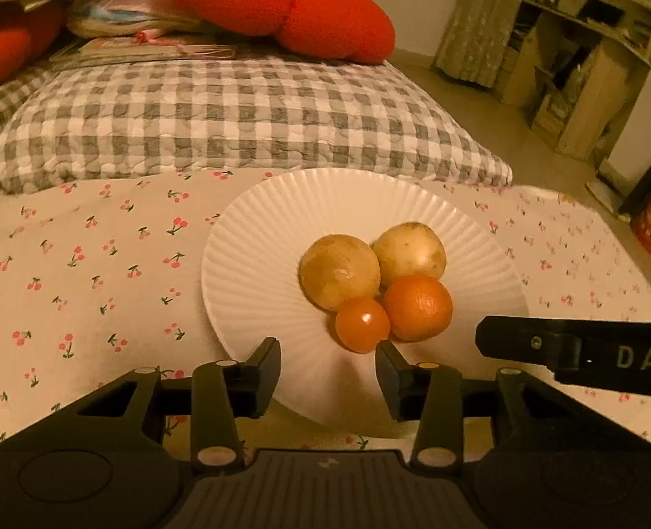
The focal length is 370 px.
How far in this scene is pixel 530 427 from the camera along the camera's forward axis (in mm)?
63

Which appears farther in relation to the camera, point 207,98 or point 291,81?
point 291,81

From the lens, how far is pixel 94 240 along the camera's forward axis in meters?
0.255

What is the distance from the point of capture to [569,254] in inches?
14.35

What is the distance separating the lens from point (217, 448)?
0.210ft

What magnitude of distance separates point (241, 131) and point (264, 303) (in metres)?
0.188

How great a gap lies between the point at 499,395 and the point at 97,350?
22.2 centimetres

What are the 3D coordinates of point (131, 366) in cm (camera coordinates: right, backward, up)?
(-11.7, -19.9, -6.2)

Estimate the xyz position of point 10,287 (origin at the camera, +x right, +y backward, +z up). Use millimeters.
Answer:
(-242, -210, -18)

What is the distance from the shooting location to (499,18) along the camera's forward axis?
5.469 ft

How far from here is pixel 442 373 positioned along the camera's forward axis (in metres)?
0.096

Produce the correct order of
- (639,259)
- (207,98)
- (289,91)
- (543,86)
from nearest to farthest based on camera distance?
1. (207,98)
2. (289,91)
3. (639,259)
4. (543,86)

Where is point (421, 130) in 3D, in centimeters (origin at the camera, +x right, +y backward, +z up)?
(10.4, -38.0, 14.6)

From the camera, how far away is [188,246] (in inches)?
10.75

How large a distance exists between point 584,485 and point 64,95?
446 millimetres

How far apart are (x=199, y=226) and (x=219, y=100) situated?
0.130m

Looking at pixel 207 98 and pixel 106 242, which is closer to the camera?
pixel 106 242

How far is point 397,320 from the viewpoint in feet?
0.698

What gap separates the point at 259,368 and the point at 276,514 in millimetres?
61

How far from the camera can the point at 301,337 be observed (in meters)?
0.213

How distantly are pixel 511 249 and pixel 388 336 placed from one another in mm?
200

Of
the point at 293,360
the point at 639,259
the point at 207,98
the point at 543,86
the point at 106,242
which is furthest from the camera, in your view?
the point at 543,86

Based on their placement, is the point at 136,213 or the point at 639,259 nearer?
the point at 136,213
